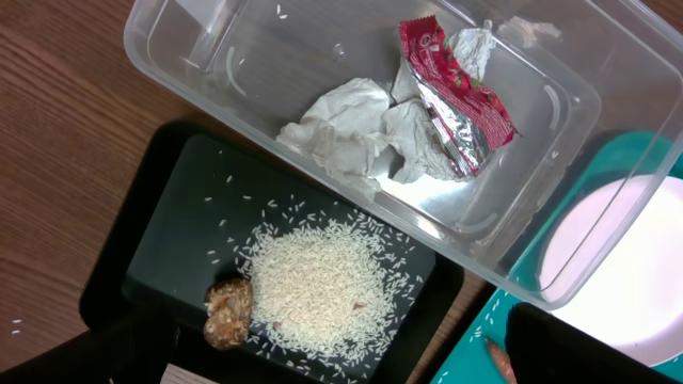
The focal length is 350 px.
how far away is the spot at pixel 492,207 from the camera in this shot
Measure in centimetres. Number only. 31.6
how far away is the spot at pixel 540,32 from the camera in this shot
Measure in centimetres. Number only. 26.6
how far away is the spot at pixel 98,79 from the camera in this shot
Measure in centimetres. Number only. 28.6
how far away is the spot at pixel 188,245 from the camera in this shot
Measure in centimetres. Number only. 30.9
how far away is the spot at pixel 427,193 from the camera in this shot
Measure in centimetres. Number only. 31.1
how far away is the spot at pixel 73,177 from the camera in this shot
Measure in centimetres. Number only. 29.6
